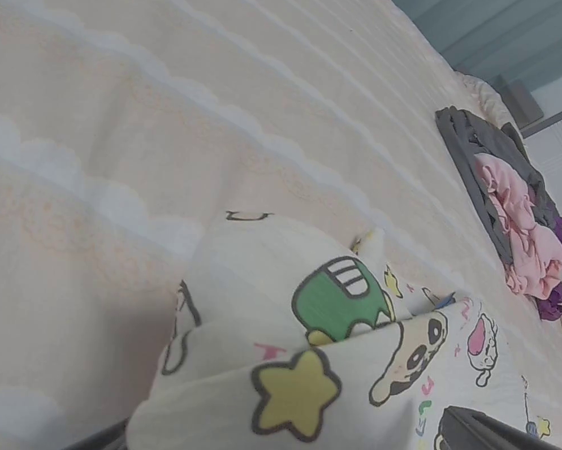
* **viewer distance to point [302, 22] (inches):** 10.7
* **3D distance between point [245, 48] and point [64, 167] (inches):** 5.8
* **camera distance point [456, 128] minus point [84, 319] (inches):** 13.4
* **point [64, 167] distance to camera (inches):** 3.7
